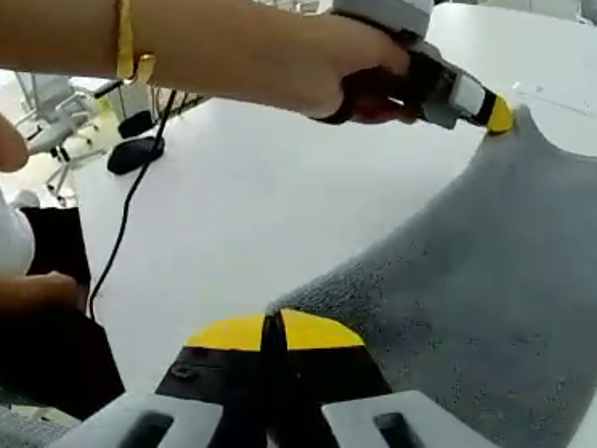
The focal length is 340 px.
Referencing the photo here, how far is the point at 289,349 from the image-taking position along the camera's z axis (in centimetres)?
9.2

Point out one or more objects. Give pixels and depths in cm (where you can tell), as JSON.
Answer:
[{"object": "counter", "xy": [265, 188], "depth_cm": 35.6}, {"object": "towel", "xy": [506, 283]}]

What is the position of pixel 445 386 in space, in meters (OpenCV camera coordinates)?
(0.088, 0.100, 0.173)

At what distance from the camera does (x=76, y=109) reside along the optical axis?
1.978 metres

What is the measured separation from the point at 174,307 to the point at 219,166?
0.206 metres

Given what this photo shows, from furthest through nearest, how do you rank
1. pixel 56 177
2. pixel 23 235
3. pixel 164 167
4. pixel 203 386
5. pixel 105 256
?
pixel 56 177 → pixel 23 235 → pixel 164 167 → pixel 105 256 → pixel 203 386

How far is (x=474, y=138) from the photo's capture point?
0.340 metres

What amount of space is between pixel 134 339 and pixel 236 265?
0.108 m

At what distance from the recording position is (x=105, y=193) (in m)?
0.418

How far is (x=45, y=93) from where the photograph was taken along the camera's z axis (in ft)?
6.422

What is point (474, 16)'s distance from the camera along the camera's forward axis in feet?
2.391

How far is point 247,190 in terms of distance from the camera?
0.360 metres

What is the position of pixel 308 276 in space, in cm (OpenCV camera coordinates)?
(0.8, 4.1, 26.1)

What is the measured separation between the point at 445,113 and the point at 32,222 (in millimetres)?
867

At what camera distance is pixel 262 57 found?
14.9 cm

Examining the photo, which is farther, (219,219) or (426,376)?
(219,219)

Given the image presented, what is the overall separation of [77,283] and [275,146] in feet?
1.907

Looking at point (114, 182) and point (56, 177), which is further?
point (56, 177)
